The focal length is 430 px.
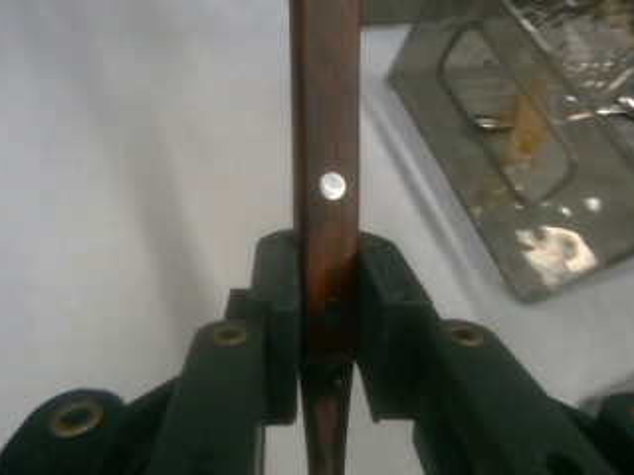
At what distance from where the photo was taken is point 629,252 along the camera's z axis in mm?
159

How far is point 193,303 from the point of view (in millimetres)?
157

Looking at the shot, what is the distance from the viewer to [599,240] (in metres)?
0.163

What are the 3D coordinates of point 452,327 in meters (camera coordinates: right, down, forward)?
(0.022, 0.015, 0.072)

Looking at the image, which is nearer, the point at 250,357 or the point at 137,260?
the point at 250,357

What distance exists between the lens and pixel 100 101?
187 millimetres

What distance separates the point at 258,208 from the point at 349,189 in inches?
4.19

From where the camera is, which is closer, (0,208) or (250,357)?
(250,357)

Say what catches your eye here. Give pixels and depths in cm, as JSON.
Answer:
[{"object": "silver rivet", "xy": [333, 185], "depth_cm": 8.4}]

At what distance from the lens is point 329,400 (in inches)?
3.50

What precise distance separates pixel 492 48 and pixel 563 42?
0.498ft

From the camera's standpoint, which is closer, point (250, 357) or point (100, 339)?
point (250, 357)

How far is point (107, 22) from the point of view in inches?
8.32

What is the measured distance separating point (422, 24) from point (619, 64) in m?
0.214

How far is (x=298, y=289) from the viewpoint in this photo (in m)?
0.078

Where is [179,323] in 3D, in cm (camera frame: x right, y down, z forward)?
(-5.0, 3.1, 15.2)

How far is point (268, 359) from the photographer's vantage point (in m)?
0.071

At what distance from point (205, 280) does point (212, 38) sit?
0.462 ft
